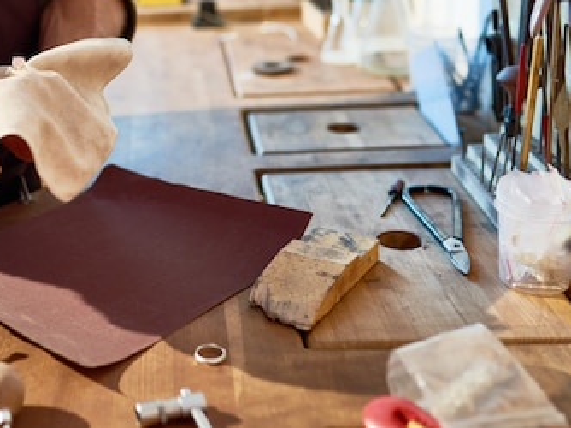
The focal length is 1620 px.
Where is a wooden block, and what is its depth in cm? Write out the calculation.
Location: (313, 276)
Opposite edges: (262, 309), (373, 238)
Span in pixels = sqrt((373 - 262)^2 + (309 - 238)^2) = 132 px
True span: about 8.9 cm
Depth = focal length * true span / span in pixels = 1620 * 8.9 / 132 = 109.2 cm
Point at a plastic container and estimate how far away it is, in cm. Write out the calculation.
Location: (535, 231)
Opposite edges: (535, 173), (537, 295)
Span in pixels = sqrt((537 - 535)^2 + (295 - 173)^2) = 122 px
True span: about 8.3 cm
Depth = focal length * true span / span in pixels = 1620 * 8.3 / 122 = 110.2 cm
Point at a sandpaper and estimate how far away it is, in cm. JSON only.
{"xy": [115, 264], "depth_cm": 118.5}
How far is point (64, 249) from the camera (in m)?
1.221
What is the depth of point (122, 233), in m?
1.240
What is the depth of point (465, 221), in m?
1.232
